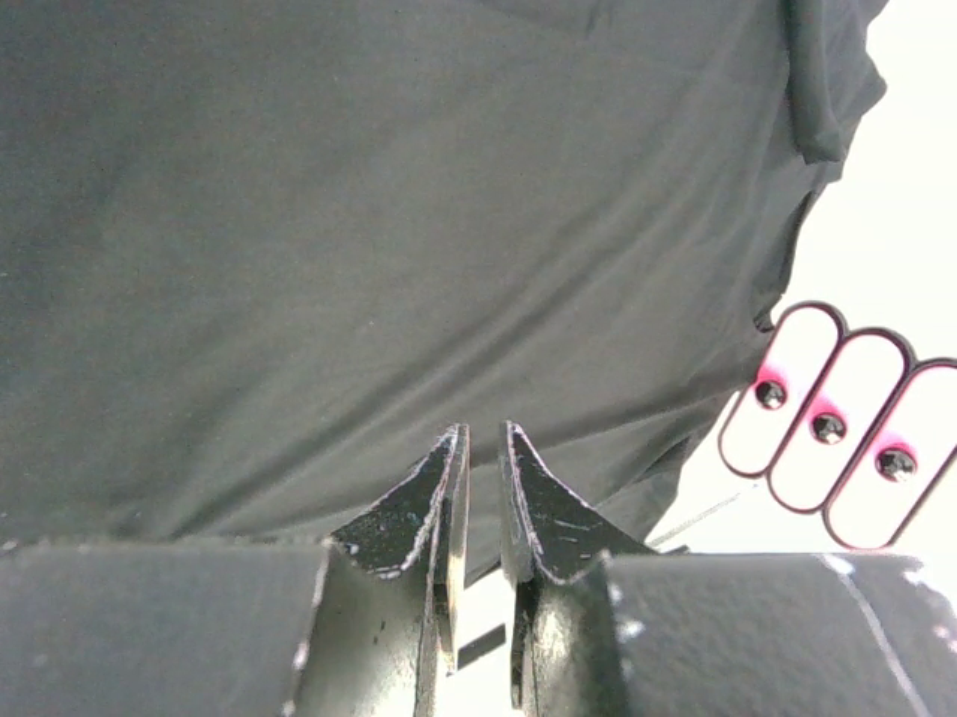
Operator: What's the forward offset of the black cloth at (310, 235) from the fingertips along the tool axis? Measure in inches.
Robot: approximately 4.1 inches
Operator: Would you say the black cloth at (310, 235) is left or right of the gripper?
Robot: left
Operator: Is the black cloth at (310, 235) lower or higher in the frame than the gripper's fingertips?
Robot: higher
